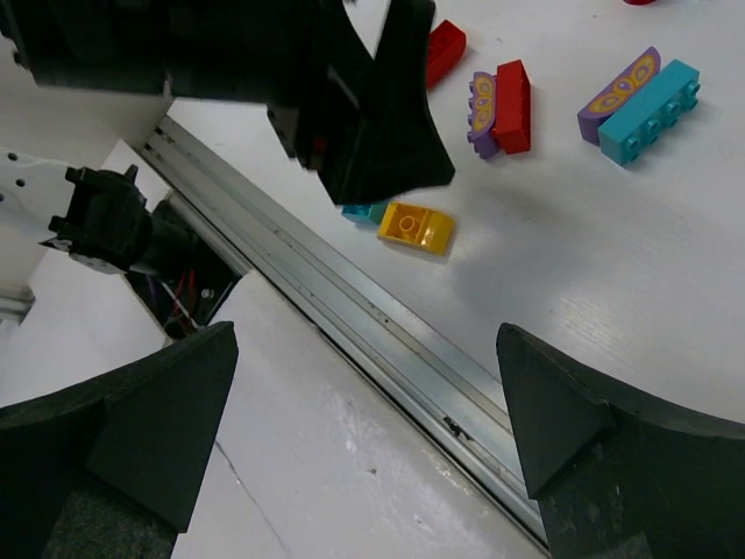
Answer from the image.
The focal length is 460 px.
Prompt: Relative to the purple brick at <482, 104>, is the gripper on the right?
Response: Nope

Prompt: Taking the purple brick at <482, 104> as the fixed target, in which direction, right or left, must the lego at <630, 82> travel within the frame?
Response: Left

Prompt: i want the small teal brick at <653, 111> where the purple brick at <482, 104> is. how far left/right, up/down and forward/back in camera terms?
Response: Left by 10cm, up by 3cm, forward by 7cm

